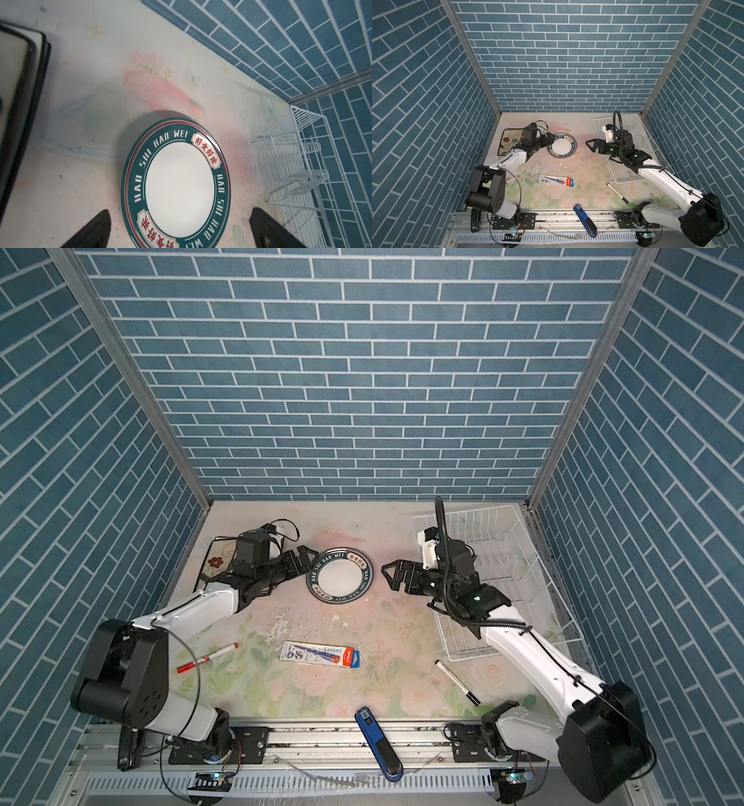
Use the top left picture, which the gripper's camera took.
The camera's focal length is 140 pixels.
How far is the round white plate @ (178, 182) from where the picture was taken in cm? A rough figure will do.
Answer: 24
